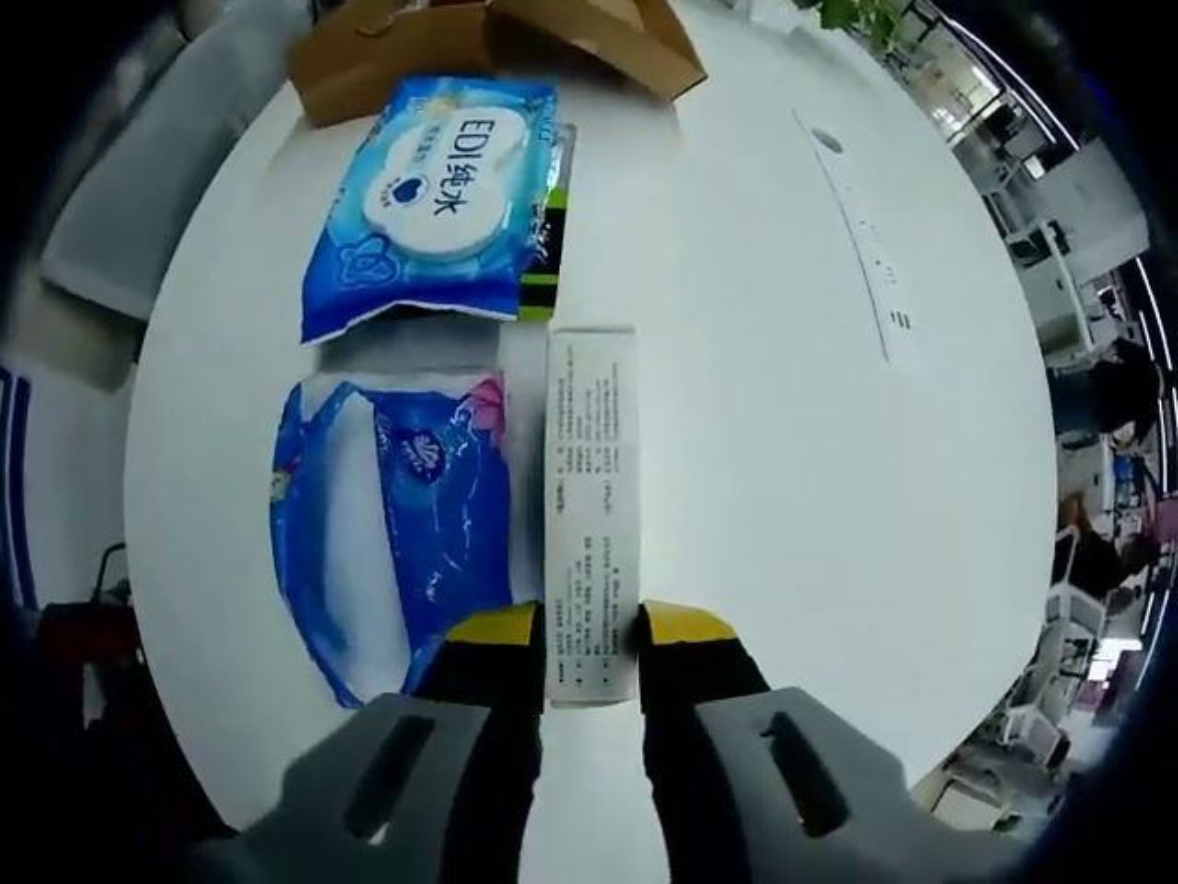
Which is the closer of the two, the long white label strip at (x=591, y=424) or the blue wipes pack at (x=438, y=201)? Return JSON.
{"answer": "long white label strip"}
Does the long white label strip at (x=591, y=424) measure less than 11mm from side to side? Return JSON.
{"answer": false}
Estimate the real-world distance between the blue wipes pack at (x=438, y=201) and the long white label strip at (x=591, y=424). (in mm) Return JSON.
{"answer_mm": 125}
